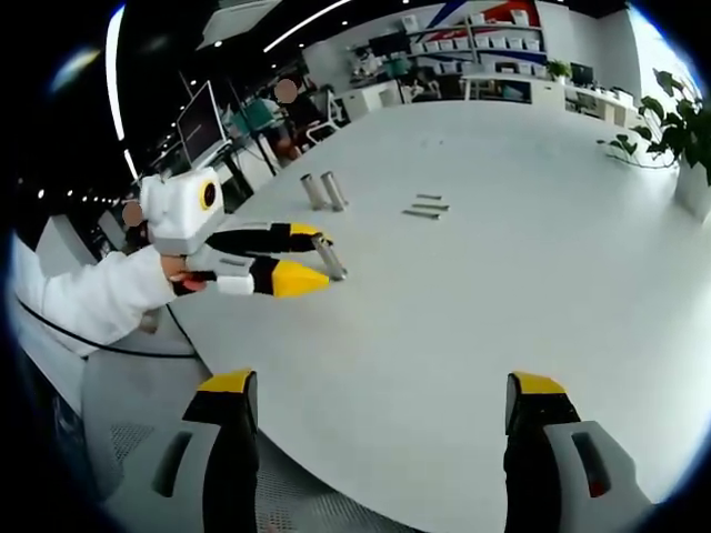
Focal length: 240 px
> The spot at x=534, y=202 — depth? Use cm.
around 25.2 centimeters
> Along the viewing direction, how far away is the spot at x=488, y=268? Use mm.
around 215 millimeters
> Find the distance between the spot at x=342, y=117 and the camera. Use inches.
around 124.1 inches
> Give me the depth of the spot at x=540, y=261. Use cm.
around 19.6 centimeters
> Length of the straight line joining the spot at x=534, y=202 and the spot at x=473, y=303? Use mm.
around 188 millimeters
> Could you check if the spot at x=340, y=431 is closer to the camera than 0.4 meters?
yes
